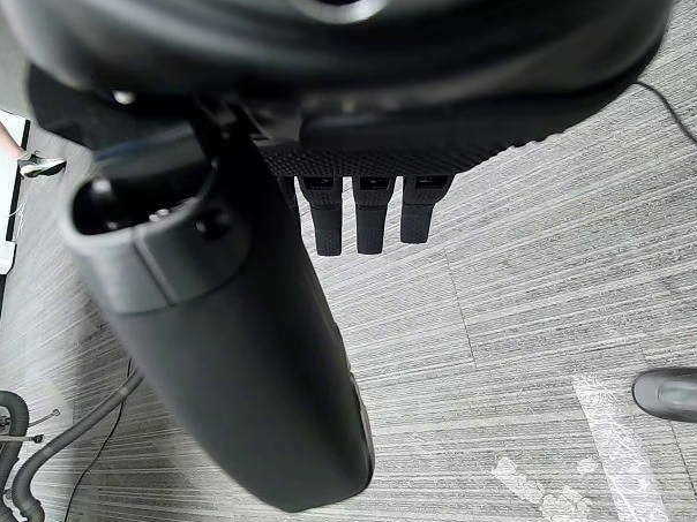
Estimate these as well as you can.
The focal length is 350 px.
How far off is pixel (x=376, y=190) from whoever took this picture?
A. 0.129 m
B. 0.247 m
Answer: A
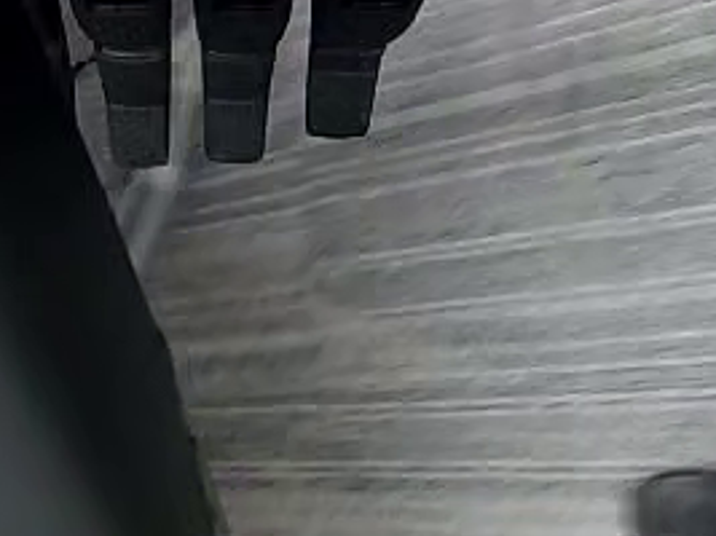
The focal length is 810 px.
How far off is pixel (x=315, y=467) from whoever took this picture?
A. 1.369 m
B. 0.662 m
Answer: B
